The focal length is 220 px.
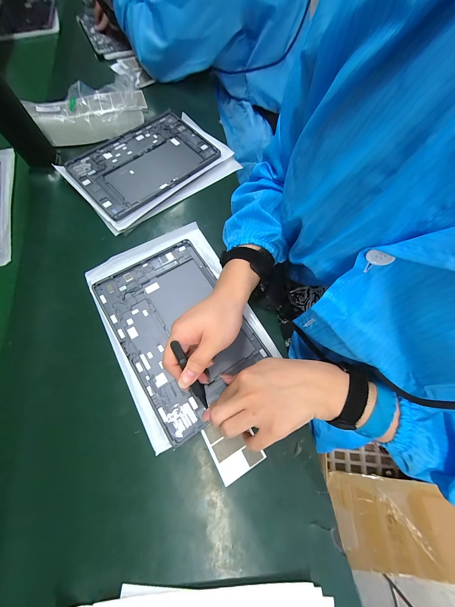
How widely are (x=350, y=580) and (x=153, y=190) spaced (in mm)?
599

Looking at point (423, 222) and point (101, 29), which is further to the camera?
point (101, 29)

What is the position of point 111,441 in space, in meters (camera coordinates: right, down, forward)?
(-0.142, 0.169, 0.270)

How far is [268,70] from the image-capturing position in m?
0.597

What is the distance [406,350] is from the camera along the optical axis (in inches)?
7.85

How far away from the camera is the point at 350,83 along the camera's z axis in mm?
155

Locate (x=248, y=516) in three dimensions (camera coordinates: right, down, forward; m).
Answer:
(0.023, 0.241, 0.250)

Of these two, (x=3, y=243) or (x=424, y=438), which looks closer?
(x=424, y=438)

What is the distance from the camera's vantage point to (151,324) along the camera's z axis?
0.322 m

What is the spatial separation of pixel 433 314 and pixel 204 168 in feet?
1.422

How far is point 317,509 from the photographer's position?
0.841 ft

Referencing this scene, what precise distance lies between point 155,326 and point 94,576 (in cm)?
26.7

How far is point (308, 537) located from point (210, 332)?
0.254 m

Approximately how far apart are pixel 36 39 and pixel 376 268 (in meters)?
1.191

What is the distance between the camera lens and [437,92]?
127 millimetres

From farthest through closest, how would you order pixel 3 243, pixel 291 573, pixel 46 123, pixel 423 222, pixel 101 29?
pixel 101 29
pixel 46 123
pixel 3 243
pixel 291 573
pixel 423 222

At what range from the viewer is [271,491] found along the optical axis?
0.853ft

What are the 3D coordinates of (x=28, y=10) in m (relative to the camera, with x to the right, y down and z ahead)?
(-0.737, -1.088, 0.818)

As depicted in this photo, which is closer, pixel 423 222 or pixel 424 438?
pixel 423 222

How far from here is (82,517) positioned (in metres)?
0.241

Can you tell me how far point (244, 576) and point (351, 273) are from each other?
0.331 m

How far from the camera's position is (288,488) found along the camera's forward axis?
0.864 ft

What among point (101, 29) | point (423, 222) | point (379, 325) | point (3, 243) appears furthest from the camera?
point (101, 29)
